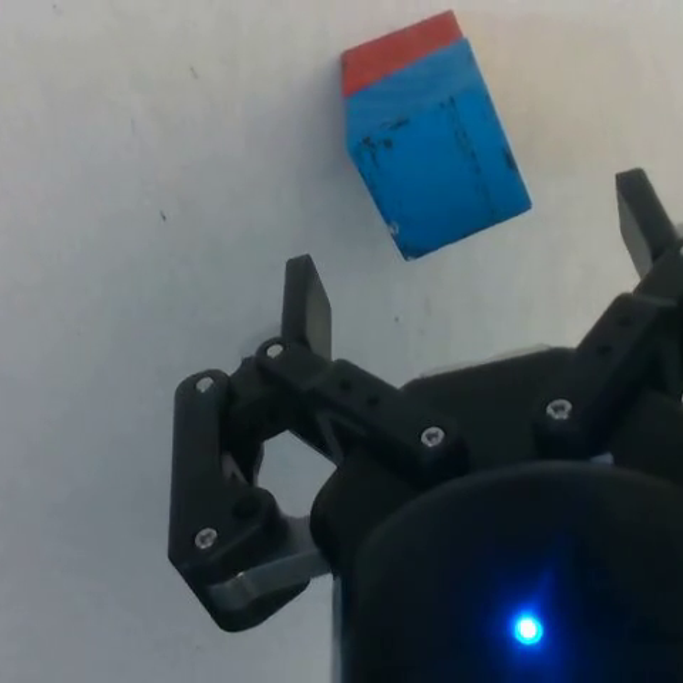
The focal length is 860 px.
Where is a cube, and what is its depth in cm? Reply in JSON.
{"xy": [426, 141], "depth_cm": 28.7}
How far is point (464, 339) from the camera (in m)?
0.450
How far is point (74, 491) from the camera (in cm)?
50.4
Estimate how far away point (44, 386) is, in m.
0.463
